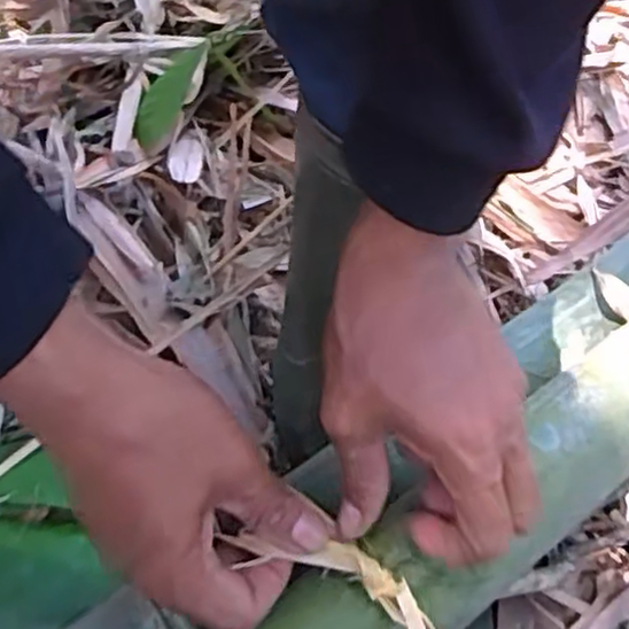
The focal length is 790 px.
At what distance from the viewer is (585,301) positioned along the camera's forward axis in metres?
0.48

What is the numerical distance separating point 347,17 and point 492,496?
22.0 cm

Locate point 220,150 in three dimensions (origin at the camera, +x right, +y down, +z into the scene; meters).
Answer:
(-0.077, -0.141, 0.668)

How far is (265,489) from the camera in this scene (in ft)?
1.10

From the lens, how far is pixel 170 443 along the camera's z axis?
1.016 ft

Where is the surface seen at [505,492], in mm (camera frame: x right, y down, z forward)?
(75, 66, 319)

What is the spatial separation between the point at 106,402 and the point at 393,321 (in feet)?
0.35

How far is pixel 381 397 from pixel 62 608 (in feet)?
0.78

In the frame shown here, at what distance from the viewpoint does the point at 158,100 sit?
26.55 inches

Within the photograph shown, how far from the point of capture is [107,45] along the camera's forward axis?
699 mm

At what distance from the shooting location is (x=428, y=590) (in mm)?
361

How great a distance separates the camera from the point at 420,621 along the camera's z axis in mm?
358

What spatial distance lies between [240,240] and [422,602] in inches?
14.57

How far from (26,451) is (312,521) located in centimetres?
23.7

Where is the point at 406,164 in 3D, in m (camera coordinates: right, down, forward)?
(0.035, -0.056, 0.288)

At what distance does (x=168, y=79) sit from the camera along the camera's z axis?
67.7 cm

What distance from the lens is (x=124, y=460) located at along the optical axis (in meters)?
0.30

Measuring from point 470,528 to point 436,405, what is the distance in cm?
5.1
